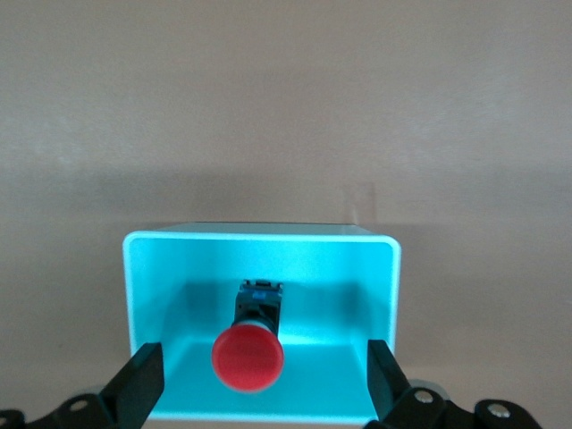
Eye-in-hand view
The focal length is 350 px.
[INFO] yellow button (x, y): not found
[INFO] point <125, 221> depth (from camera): 9.9 in
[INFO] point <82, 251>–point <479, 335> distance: 12.1 in
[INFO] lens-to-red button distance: 7.2 in
